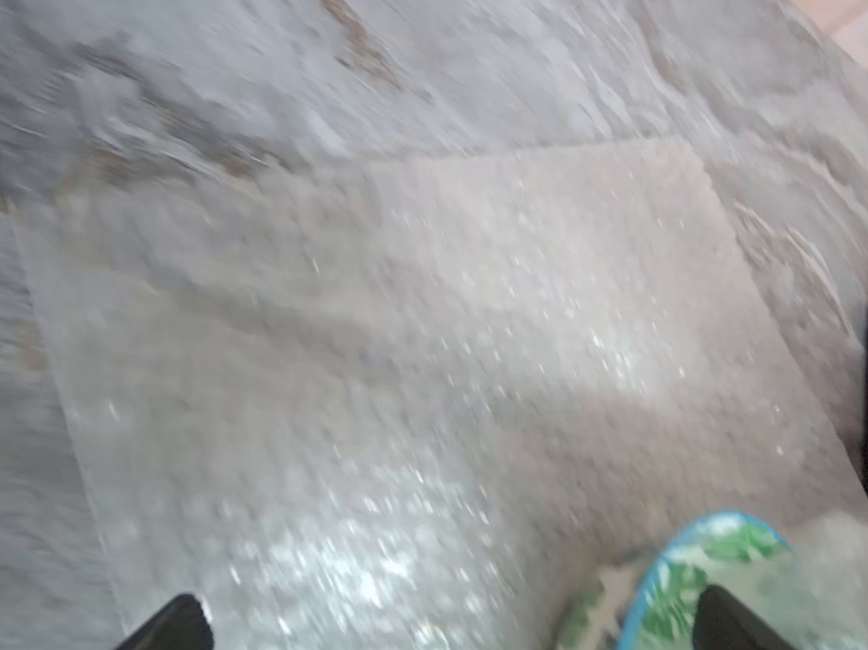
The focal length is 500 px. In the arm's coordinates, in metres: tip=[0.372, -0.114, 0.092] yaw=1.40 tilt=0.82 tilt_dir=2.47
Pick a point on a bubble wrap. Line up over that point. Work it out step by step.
Bubble wrap: pixel (415, 381)
Spot straight below the gripper: (342, 548)
Gap right in the picture ≈ 0.024 m
Gap up in the picture ≈ 0.053 m
Picture right, in the arm's axes = (cos(yaw), sin(yaw)) = (cos(1.40), sin(1.40)) = (0.170, 0.985)
Picture up, in the arm's axes = (-sin(yaw), cos(yaw)) = (-0.985, 0.170)
Move = gap right × picture right + gap up × picture up = 0.024 × (0.170, 0.985) + 0.053 × (-0.985, 0.170) = (-0.048, 0.033) m
New position = tip + move = (0.372, -0.114) + (-0.048, 0.033) = (0.324, -0.081) m
Distance to move = √((-0.048)² + 0.033²) = 0.058 m
Lined up already (within 0.02 m)? 0.058 ≥ 0.02, so no
